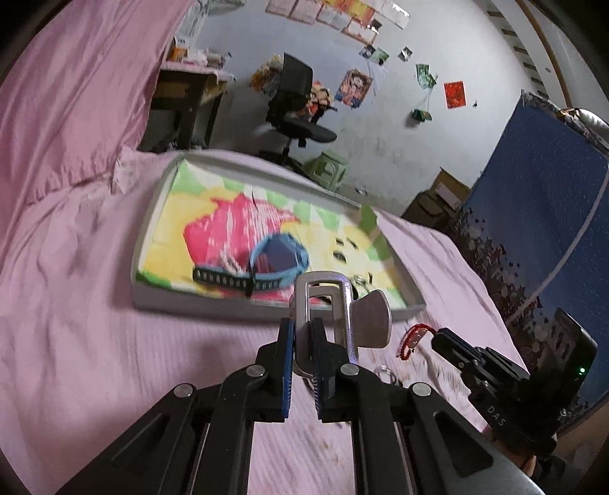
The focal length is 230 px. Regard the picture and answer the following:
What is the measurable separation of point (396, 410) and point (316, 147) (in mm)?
2210

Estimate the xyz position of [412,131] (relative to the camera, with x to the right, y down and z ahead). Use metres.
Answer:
(1.179, -1.413, 1.977)

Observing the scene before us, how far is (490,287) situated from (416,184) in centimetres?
189.0

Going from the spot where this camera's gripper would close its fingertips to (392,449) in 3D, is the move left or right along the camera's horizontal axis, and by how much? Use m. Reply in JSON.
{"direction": "right", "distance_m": 0.022}

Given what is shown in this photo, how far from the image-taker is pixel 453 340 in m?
0.171

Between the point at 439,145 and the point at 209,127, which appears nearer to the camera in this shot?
the point at 209,127

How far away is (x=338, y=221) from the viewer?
424 millimetres

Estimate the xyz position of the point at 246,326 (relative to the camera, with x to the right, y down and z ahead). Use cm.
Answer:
(-4.6, 5.2, 19.2)

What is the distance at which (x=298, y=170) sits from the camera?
1800mm

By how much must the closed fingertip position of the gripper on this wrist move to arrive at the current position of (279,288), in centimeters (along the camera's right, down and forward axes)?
(-2.0, -1.3, 9.0)

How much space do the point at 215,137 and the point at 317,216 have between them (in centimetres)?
184.7

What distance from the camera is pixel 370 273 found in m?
0.345

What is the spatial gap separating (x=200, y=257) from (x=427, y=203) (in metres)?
1.637

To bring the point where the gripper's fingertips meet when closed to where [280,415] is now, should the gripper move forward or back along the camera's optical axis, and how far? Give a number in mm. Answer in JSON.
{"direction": "back", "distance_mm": 69}

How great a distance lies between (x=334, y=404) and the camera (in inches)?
2.50

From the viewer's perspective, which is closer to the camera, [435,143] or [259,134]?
[259,134]

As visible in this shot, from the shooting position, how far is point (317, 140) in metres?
1.453

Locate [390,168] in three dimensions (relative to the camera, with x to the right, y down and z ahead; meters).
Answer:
(0.981, -1.066, 2.281)

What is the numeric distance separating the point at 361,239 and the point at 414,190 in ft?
8.719

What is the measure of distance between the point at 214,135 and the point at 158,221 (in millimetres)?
1931

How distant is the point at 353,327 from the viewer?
0.125m

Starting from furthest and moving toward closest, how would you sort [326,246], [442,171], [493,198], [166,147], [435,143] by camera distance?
1. [435,143]
2. [442,171]
3. [166,147]
4. [493,198]
5. [326,246]

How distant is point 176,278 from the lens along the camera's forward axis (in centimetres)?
18.5

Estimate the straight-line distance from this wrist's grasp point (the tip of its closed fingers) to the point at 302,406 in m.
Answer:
0.078

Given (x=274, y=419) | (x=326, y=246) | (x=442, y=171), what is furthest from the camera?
(x=442, y=171)

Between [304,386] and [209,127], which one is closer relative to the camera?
[304,386]

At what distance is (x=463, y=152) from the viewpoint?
86.75 inches
